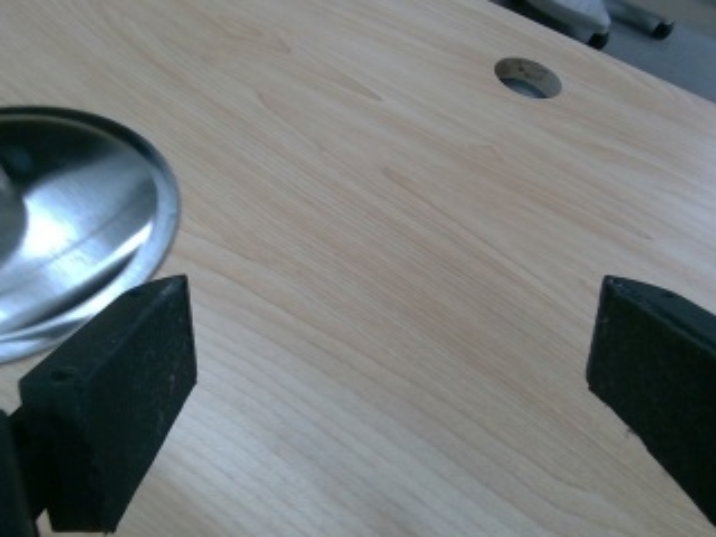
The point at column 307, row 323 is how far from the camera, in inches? I'd estimate 7.9 in.
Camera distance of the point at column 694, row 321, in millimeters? It's 78 mm away.
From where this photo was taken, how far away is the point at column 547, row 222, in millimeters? Roughly 260 mm from the viewpoint.
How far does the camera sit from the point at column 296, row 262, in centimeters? Approximately 21.9 cm.
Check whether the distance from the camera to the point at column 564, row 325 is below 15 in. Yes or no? Yes.
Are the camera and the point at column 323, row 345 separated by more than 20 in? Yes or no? No.
